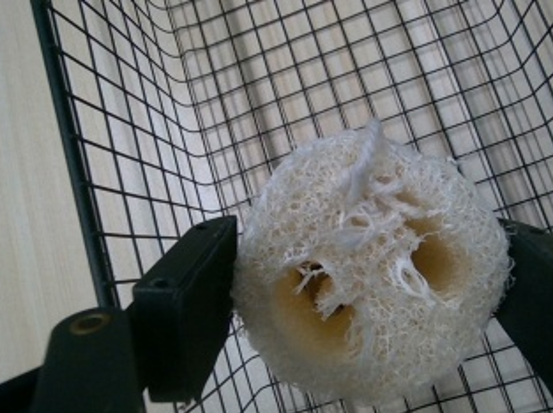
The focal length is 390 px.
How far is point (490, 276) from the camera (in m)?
0.071
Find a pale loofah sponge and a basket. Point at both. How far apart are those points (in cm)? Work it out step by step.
Pale loofah sponge: at (370, 277), depth ≈ 7.1 cm
Basket: at (539, 90), depth ≈ 15.9 cm
Offset across the image ≈ 10.3 cm
Depth offset = 15.9 − 7.1 = 8.8 cm
Distance = √(offset across the image² + depth offset²) = √(10.3² + 8.8²) = 13.5 cm
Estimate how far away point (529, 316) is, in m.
0.076
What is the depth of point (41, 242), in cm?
18.7
